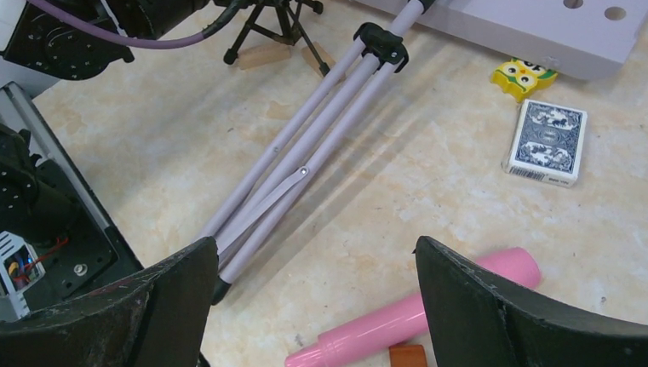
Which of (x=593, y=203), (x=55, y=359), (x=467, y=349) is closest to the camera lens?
(x=55, y=359)

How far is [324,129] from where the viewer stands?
381 mm

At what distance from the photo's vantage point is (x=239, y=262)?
13.92 inches

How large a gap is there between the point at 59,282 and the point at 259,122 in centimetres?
29.2

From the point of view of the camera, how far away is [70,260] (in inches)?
16.23

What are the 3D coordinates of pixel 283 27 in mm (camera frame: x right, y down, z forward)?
(-57, -214, 511)

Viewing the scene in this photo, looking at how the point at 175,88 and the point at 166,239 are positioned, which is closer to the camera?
the point at 166,239

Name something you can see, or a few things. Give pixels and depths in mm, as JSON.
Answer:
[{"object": "pink microphone", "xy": [416, 318], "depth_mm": 311}]

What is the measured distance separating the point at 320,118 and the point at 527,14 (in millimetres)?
267

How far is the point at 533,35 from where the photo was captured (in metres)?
0.40

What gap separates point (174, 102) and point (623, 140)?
1.819 ft

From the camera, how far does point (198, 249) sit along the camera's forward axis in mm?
124

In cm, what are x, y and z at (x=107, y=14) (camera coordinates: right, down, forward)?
(-17.6, -13.8, 30.1)

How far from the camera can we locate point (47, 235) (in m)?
0.41

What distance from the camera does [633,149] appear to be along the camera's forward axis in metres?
0.39

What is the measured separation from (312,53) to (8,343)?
0.52 meters

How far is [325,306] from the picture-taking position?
1.176 ft

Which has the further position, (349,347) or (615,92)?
(615,92)
